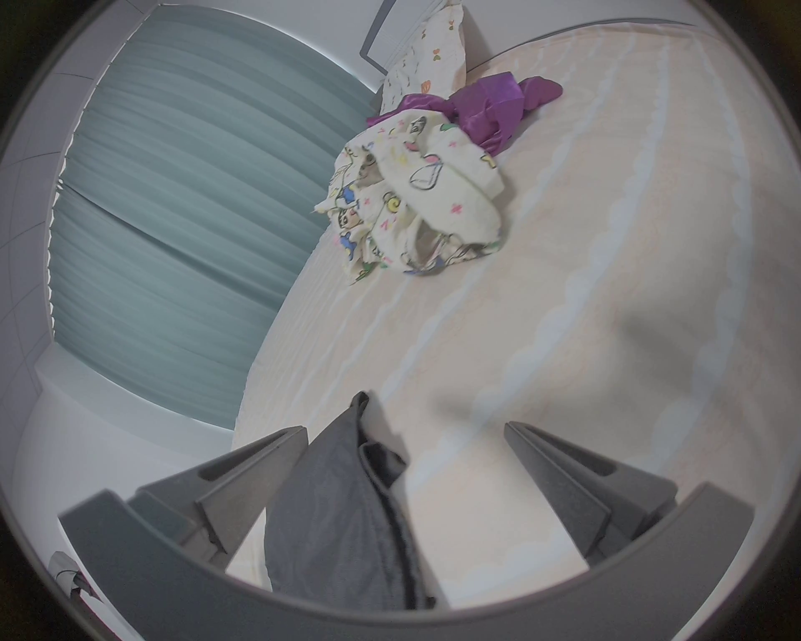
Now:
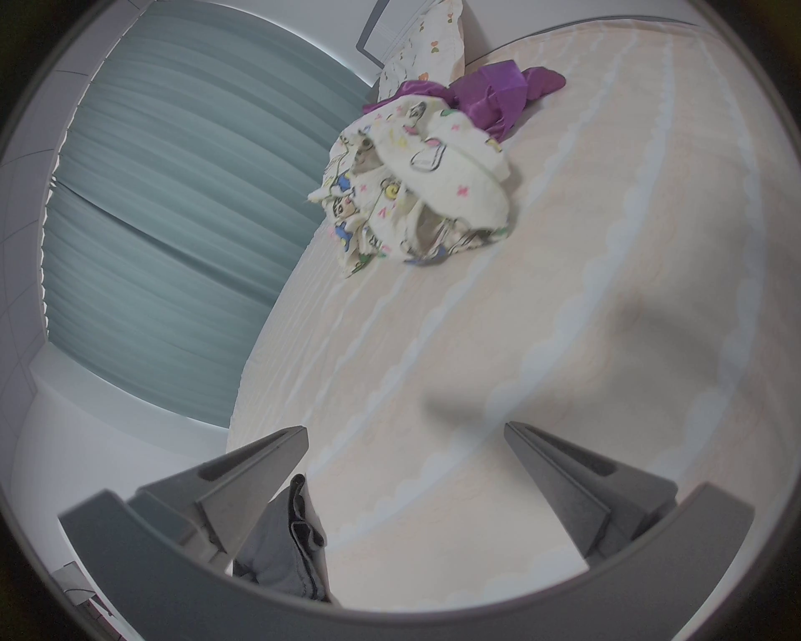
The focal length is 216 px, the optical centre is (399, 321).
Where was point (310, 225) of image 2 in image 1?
[314, 229]
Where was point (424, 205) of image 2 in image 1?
[422, 221]
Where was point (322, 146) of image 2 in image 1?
[328, 153]
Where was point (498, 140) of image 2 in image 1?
[494, 154]
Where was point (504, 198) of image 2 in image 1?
[495, 214]
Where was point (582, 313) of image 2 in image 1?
[563, 324]
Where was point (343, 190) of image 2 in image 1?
[348, 203]
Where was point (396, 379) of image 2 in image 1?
[394, 382]
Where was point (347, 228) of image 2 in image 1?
[351, 238]
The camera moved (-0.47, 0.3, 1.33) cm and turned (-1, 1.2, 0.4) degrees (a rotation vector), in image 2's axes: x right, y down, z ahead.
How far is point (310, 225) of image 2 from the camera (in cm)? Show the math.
Match in image 1: (314, 229)
Lens distortion: too large to triangulate
Depth by eye ≈ 130.7 cm
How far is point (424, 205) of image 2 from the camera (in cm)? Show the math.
Match in image 1: (422, 221)
Lens distortion: too large to triangulate
Depth by eye ≈ 17.1 cm
